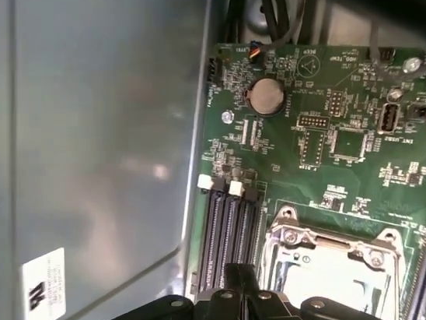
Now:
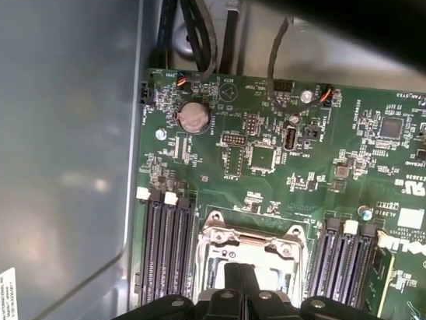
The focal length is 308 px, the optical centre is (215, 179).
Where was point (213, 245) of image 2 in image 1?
[283, 247]
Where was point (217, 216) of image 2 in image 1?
[289, 212]
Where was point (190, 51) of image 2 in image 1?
[264, 24]
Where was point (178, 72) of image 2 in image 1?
[251, 43]
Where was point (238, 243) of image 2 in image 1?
[314, 246]
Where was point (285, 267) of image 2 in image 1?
[374, 280]
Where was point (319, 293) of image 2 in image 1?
[420, 318]
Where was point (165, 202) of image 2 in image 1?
[230, 192]
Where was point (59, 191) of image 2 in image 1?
[115, 169]
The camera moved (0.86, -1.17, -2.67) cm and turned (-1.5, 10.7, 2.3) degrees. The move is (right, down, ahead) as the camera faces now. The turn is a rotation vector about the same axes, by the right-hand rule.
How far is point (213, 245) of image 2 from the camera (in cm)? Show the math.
Match in image 1: (283, 247)
Lens distortion: small
Corrected for the turn = (283, 247) rotated by (1.5, -10.7, -2.3) degrees = (227, 236)
Shift in x = 227 - 213 = 14 px
Pixels from centre = 227 - 215 = 12 px
Depth = (focal length · move right - pixels from centre · move ahead) / shift = (308 · 0.86 - 12 · (-2.67)) / 14 = (264.88 - (-32.04)) / 14 = 296.92 / 14 = 21.2 cm
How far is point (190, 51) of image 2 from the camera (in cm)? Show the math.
Match in image 1: (264, 24)
Lens distortion: small
Corrected for the turn = (264, 24) rotated by (1.5, -10.7, -2.3) degrees = (200, 15)
Shift in y = 15 - 51 = -36 px
Pixels from centre = 15 - 179 = -164 px
Depth = (focal length · move down - pixels from centre · move ahead) / shift = (308 · (-1.17) - (-164) · (-2.67)) / (-36) = (-360.36 - 437.88) / (-36) = -798.24 / (-36) = 22.2 cm
